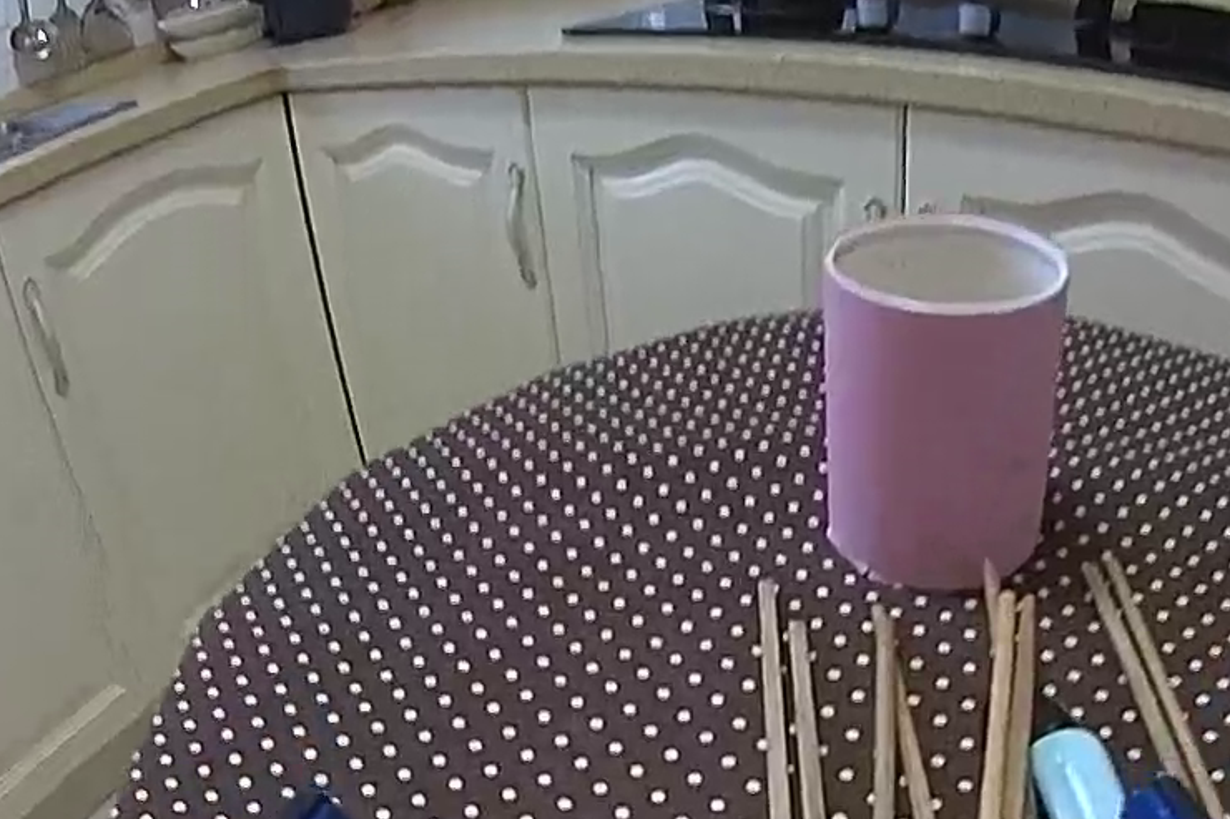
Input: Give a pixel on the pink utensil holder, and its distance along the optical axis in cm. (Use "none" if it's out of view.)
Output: [946, 407], 31.8 centimetres
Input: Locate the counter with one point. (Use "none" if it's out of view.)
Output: [398, 75]
